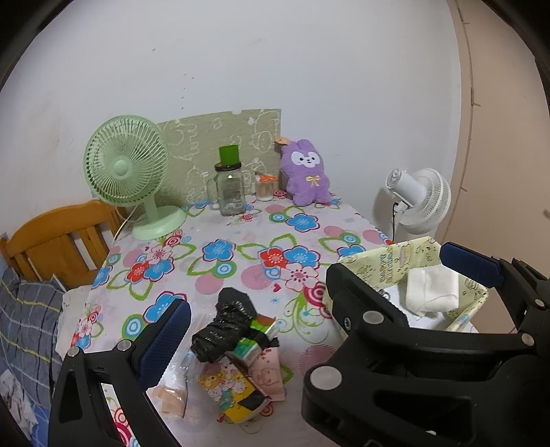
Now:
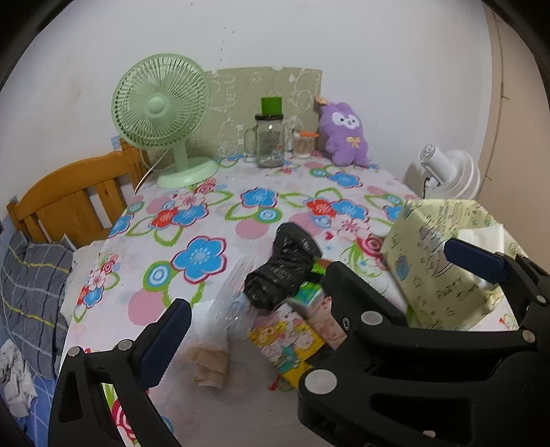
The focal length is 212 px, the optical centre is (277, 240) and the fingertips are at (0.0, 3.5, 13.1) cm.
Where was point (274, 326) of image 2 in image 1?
[216, 374]
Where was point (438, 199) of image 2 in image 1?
[378, 248]
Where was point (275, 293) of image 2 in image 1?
[213, 350]
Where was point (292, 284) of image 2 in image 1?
[227, 343]
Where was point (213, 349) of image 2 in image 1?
[174, 388]
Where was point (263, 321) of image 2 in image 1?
[208, 370]
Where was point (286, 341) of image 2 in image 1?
[225, 386]
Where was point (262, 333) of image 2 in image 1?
[207, 379]
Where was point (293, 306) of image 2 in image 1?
[231, 359]
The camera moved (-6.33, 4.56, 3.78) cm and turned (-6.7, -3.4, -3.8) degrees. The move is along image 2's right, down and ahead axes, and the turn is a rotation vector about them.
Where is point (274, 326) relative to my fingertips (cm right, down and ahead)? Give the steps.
Same point in image 1: (216, 374)
Lens distortion: too large to triangulate
Depth ≈ 18.3 cm
Right of the camera ≈ -0.3 cm
Down from the camera ≈ 7.9 cm
Offset = (right, down, depth) − fingertips = (-0.3, 7.9, 18.3) − (0.0, 3.5, 13.1) = (-0.3, 4.4, 5.2) cm
Between the fingers? no
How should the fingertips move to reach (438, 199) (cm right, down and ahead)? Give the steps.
Same point in image 1: (378, 248)
Lens distortion: too large to triangulate
Depth ≈ 22.1 cm
Right of the camera ≈ 21.7 cm
Down from the camera ≈ -5.4 cm
Offset = (right, down, depth) − fingertips = (21.7, -5.4, 22.1) − (0.0, 3.5, 13.1) = (21.7, -8.9, 9.0) cm
Between the fingers? no
